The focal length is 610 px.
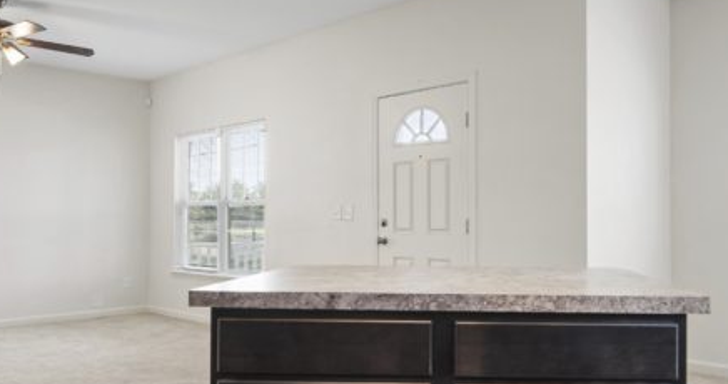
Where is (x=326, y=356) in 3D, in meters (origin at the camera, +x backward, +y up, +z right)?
(-1.71, -0.46, -0.10)

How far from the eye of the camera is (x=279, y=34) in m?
5.75

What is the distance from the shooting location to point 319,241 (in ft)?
17.9

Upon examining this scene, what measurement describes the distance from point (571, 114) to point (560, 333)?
7.92 feet

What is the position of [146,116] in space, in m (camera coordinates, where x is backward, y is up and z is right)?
(-7.79, 0.91, -2.59)

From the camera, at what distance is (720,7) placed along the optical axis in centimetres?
414

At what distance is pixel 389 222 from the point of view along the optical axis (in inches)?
189

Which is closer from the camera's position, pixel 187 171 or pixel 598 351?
pixel 598 351

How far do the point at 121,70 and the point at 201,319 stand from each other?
2934mm

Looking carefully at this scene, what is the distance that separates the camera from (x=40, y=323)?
690 cm

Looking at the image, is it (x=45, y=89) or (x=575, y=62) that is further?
(x=45, y=89)

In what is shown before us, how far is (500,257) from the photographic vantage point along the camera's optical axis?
13.3 feet

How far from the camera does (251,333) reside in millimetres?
1757

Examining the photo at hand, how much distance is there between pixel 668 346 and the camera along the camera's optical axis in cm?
152

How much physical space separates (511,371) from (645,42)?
3.38 meters

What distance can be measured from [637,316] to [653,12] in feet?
11.3

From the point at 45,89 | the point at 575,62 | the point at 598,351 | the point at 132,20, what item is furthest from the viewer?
the point at 45,89

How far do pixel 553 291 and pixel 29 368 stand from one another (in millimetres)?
4514

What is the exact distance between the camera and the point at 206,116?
6.91m

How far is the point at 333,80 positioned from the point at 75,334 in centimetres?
351

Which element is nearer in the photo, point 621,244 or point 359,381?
point 359,381

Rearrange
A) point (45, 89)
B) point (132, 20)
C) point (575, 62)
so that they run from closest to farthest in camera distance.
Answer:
1. point (575, 62)
2. point (132, 20)
3. point (45, 89)

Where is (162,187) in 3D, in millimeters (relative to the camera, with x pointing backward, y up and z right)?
(-7553, 40, -2331)
